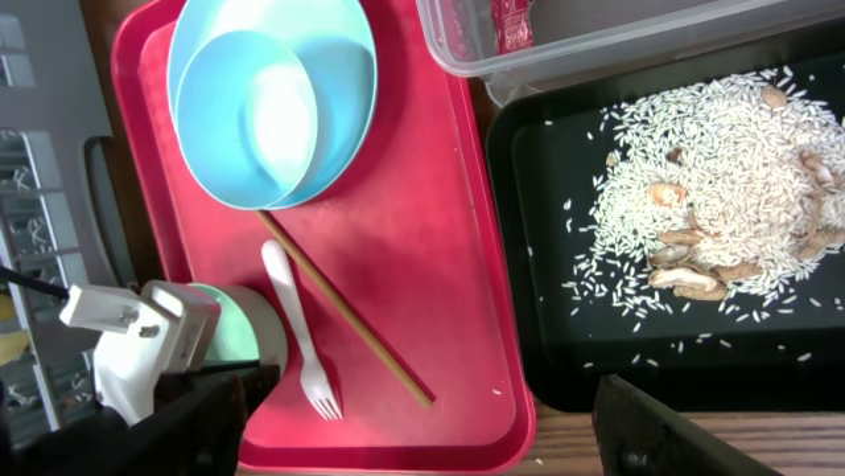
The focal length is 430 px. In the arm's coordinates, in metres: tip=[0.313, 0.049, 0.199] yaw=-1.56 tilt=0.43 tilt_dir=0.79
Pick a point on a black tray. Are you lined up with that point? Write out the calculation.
Black tray: pixel (544, 159)
Going straight down, the gripper lands at: (509, 259)
Error right in the picture ≈ 0.018 m
Error up in the picture ≈ 0.062 m
Picture right, in the arm's axes = (cos(yaw), sin(yaw)) = (cos(-1.56), sin(-1.56)) = (0.011, -1.000)
Picture up, in the arm's axes = (-sin(yaw), cos(yaw)) = (1.000, 0.011)
Move = error right × picture right + error up × picture up = 0.018 × (0.011, -1.000) + 0.062 × (1.000, 0.011) = (0.062, -0.017) m
Goal = tip + move = (0.313, 0.049) + (0.062, -0.017) = (0.375, 0.032) m
Length of the move = √(0.062² + (-0.017)²) = 0.064 m
Lined up (within 0.02 m)? 0.064 ≥ 0.02, so no
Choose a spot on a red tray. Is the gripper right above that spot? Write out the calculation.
Red tray: pixel (398, 232)
Going straight down, the gripper lands at: (509, 259)
Error right in the picture ≈ -0.085 m
Error up in the picture ≈ 0.010 m
Picture right, in the arm's axes = (cos(yaw), sin(yaw)) = (cos(-1.56), sin(-1.56)) = (0.011, -1.000)
Picture up, in the arm's axes = (-sin(yaw), cos(yaw)) = (1.000, 0.011)
Move = error right × picture right + error up × picture up = -0.085 × (0.011, -1.000) + 0.010 × (1.000, 0.011) = (0.009, 0.085) m
Goal = tip + move = (0.313, 0.049) + (0.009, 0.085) = (0.322, 0.134) m
Length of the move = √(0.009² + 0.085²) = 0.085 m
Lined up (within 0.02 m)? 0.085 ≥ 0.02, so no
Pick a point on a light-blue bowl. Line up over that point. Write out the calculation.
Light-blue bowl: pixel (244, 98)
Going straight down, the gripper lands at: (509, 259)
Error right in the picture ≈ -0.211 m
Error up in the picture ≈ 0.111 m
Picture right, in the arm's axes = (cos(yaw), sin(yaw)) = (cos(-1.56), sin(-1.56)) = (0.011, -1.000)
Picture up, in the arm's axes = (-sin(yaw), cos(yaw)) = (1.000, 0.011)
Move = error right × picture right + error up × picture up = -0.211 × (0.011, -1.000) + 0.111 × (1.000, 0.011) = (0.109, 0.212) m
Goal = tip + move = (0.313, 0.049) + (0.109, 0.212) = (0.422, 0.261) m
Length of the move = √(0.109² + 0.212²) = 0.238 m
Already lined up (within 0.02 m)? 0.238 ≥ 0.02, so no
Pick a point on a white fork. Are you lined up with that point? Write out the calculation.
White fork: pixel (312, 378)
Going straight down, the gripper lands at: (509, 259)
Error right in the picture ≈ -0.157 m
Error up in the picture ≈ -0.113 m
Picture right, in the arm's axes = (cos(yaw), sin(yaw)) = (cos(-1.56), sin(-1.56)) = (0.011, -1.000)
Picture up, in the arm's axes = (-sin(yaw), cos(yaw)) = (1.000, 0.011)
Move = error right × picture right + error up × picture up = -0.157 × (0.011, -1.000) + (-0.113) × (1.000, 0.011) = (-0.115, 0.156) m
Goal = tip + move = (0.313, 0.049) + (-0.115, 0.156) = (0.198, 0.205) m
Length of the move = √((-0.115)² + 0.156²) = 0.194 m
Lined up (within 0.02 m)? 0.194 ≥ 0.02, so no
